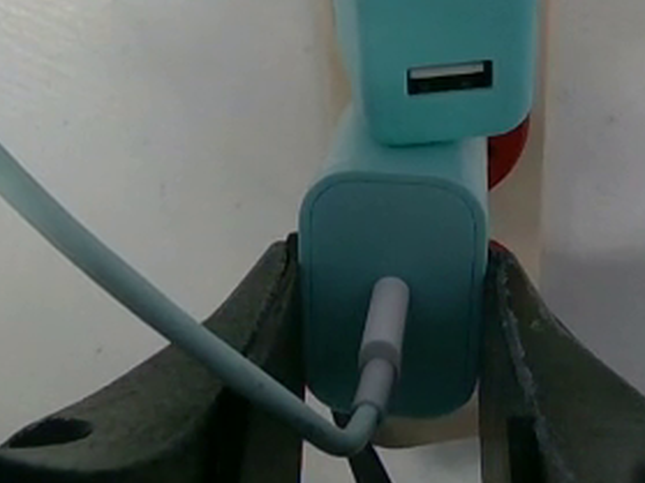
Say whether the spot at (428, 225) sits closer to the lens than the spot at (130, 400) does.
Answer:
no
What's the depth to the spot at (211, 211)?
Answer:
9.2 inches
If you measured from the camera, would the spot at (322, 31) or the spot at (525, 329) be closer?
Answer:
the spot at (525, 329)
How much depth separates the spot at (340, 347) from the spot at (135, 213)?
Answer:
3.7 inches
